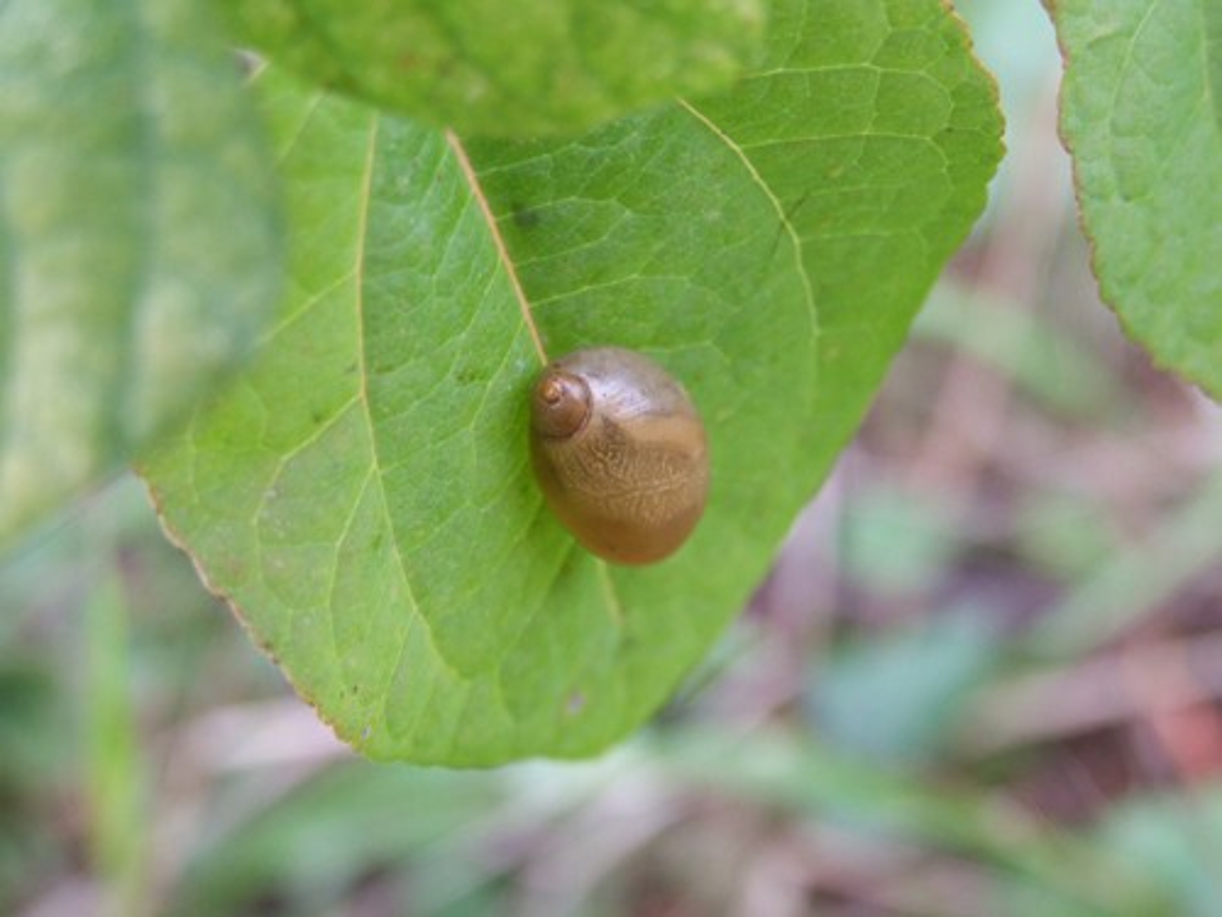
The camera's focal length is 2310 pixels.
Input: Hey, how wide's the brown snail shell in cm? Roughly is fine. Use a full sentence.
Output: To fit around the brown snail shell, the fingers should spread 1 centimeter.
Input: Depth estimate for the brown snail shell, please. [cm] Roughly is fine. Use a full sentence.
Output: The camera is separated from the brown snail shell by 13 centimeters.
